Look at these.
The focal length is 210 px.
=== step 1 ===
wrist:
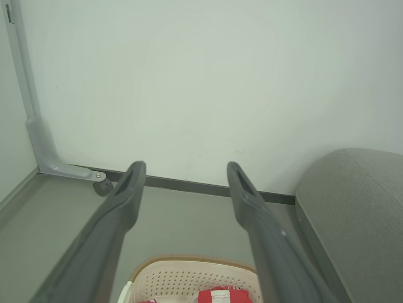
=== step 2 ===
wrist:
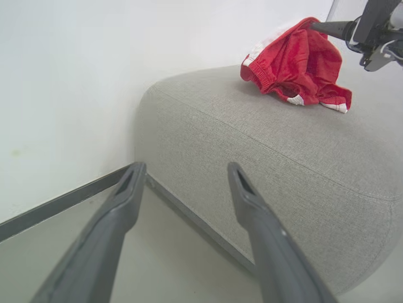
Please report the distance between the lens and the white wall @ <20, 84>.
13.1 in.
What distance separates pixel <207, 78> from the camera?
19.7 in.
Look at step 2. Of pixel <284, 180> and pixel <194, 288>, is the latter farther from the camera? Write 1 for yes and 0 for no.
1
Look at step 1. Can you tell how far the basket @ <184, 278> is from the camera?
18.0 in.
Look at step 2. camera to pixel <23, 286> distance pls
14.1 in.
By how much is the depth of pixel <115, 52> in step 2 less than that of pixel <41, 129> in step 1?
5.0 in.
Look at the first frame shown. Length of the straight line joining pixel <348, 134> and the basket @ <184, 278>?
26.1 in.
